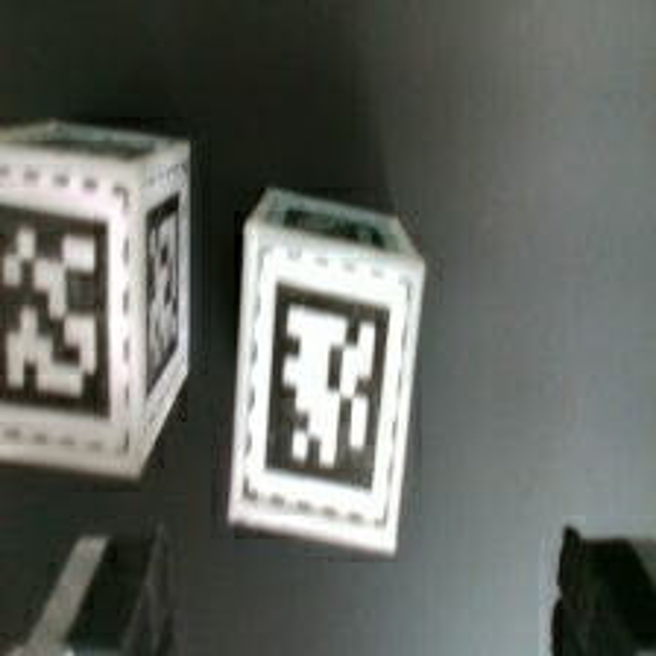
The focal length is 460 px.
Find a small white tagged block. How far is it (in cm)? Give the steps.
Location: (332, 291)
Endpoints: (238, 362), (410, 380)
Apparent size = √((410 - 238)² + (380 - 362)²) = 173 px
Physical size ≈ 3.0 cm
Distance = focal length × physical size / apparent size = 460 × 3.0 / 173 = 8.0 cm
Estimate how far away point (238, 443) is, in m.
0.083
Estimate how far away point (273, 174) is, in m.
0.106
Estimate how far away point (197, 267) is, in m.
0.109
